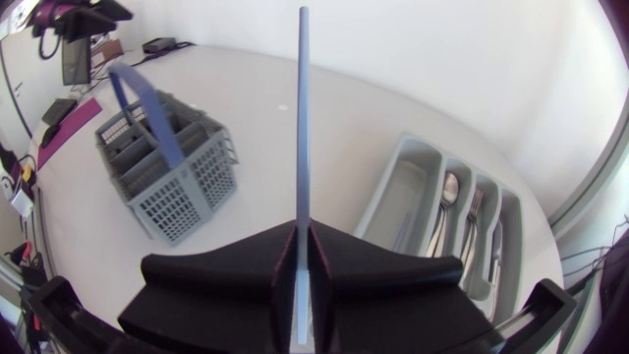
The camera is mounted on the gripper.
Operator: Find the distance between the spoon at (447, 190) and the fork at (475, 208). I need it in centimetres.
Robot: 7.1
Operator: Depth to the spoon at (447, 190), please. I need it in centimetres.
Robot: 32.4
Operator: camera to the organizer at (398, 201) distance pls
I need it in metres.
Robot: 0.334
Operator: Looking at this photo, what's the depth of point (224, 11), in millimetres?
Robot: 698
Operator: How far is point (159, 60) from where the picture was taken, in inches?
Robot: 31.1
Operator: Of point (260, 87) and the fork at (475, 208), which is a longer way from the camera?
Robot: point (260, 87)
